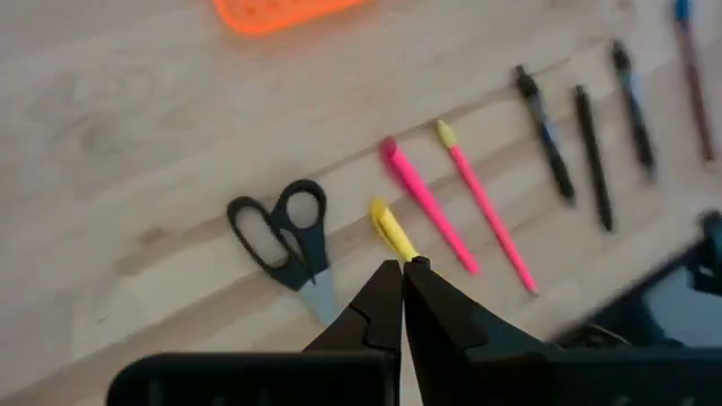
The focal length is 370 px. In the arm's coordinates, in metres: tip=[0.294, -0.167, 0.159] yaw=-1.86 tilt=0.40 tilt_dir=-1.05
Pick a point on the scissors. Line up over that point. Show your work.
Scissors: pixel (282, 234)
Going straight down, the gripper lands at: (316, 220)
Gap right in the picture ≈ -0.023 m
Gap up in the picture ≈ -0.010 m
Picture right, in the arm's axes = (cos(yaw), sin(yaw)) = (cos(-1.86), sin(-1.86)) = (-0.285, -0.958)
Picture up, in the arm's axes = (-sin(yaw), cos(yaw)) = (0.958, -0.285)
Move = gap right × picture right + gap up × picture up = -0.023 × (-0.285, -0.958) + (-0.010) × (0.958, -0.285) = (-0.003, 0.025) m
New position = tip + move = (0.294, -0.167) + (-0.003, 0.025) = (0.291, -0.142) m
Length of the move = √((-0.003)² + 0.025²) = 0.025 m
Lined up before the move (within 0.02 m)? 0.025 ≥ 0.02, so no
